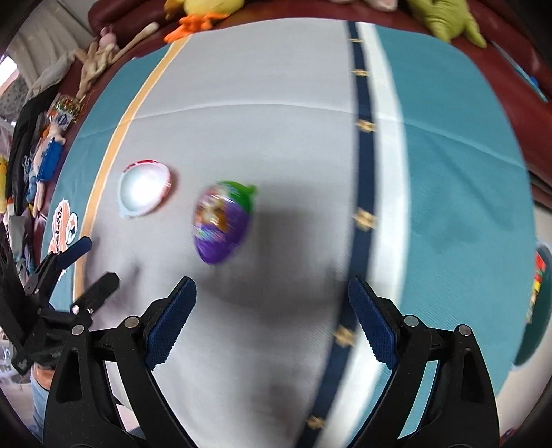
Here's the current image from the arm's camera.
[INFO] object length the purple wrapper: 67mm
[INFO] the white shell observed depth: 180mm
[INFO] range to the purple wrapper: 151mm
